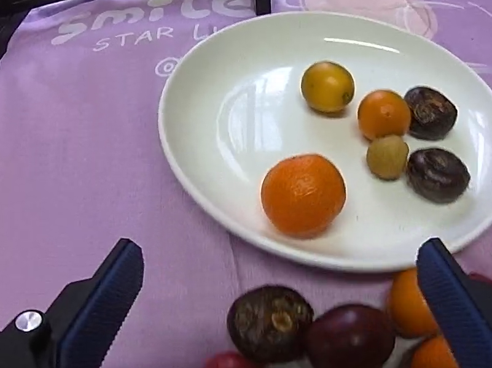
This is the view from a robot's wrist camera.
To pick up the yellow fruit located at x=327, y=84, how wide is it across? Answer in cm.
4
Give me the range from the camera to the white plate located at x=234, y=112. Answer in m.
0.28
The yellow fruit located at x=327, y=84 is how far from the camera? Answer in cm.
26
